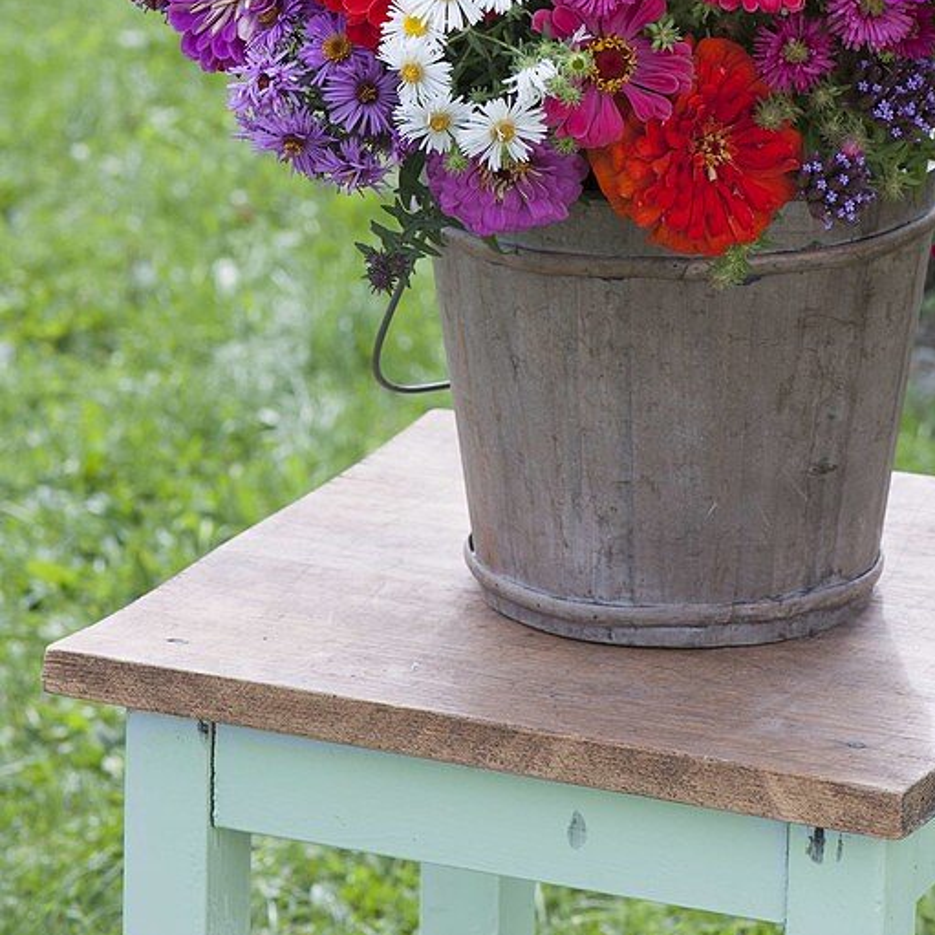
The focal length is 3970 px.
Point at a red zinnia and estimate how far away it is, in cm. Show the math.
Pixel: (703, 160)
Edges: (648, 236), (762, 79)
Size in pixels = √((762 - 648)² + (236 - 79)²) = 194 px
Physical size ≈ 7.7 cm
Distance from the camera = focal length · physical size / size in pixels = 3970 · 7.7 / 194 = 157.6 cm
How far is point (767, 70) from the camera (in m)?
1.59
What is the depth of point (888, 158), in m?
1.62
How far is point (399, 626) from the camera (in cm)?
174.5
